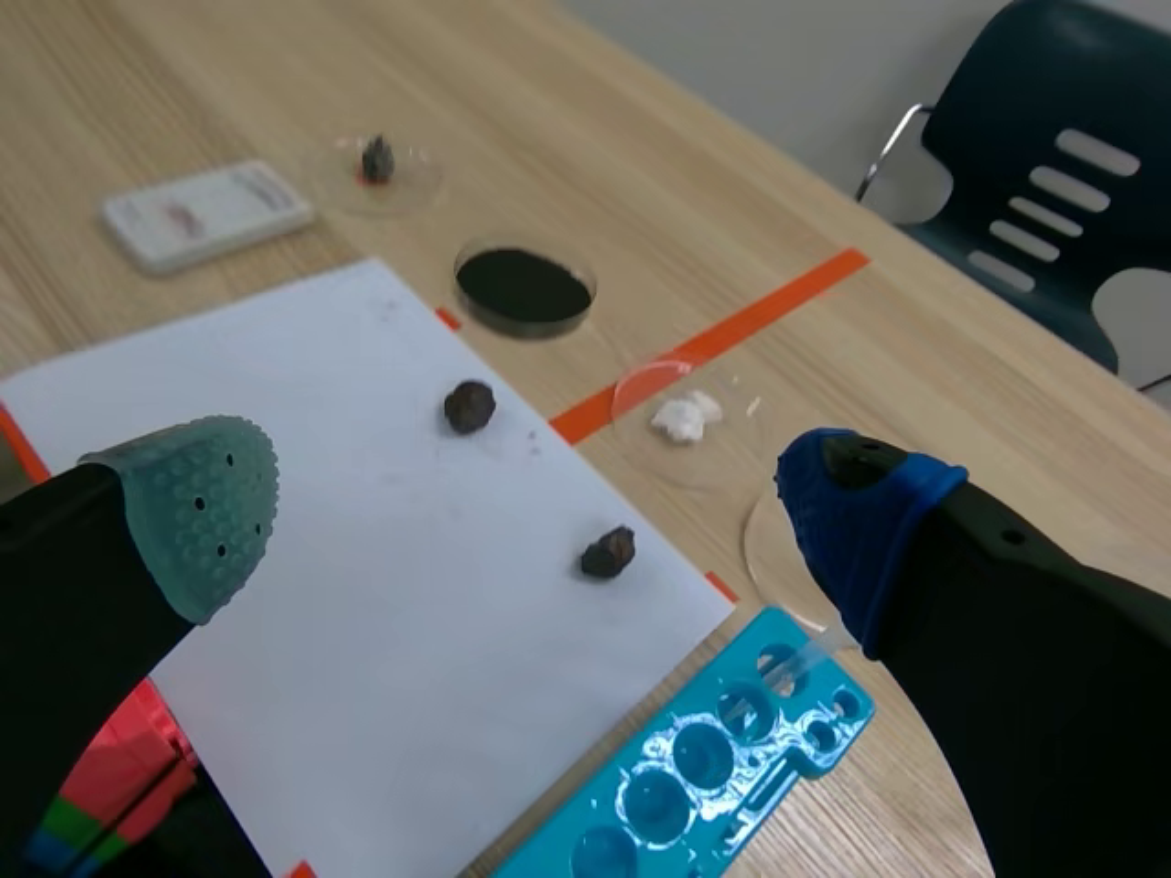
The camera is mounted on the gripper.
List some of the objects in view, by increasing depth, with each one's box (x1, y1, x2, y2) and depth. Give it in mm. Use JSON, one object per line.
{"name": "white paper sheet", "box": [0, 262, 730, 878], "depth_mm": 312}
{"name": "dark brown rock", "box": [580, 527, 635, 580], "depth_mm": 325}
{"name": "clear petri dish", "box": [743, 479, 840, 633], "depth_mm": 362}
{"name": "dark brown rock", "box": [443, 380, 496, 435], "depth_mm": 363}
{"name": "white mineral chunk", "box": [651, 399, 704, 444], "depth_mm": 392}
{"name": "clear petri dish", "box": [611, 360, 765, 492], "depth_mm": 400}
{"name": "petri dish with black powder", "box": [454, 236, 596, 338], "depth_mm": 444}
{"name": "dark brown rock", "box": [360, 135, 395, 183], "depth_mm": 476}
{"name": "clear petri dish", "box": [307, 135, 443, 216], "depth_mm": 484}
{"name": "dark plastic chair", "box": [856, 0, 1171, 373], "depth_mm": 972}

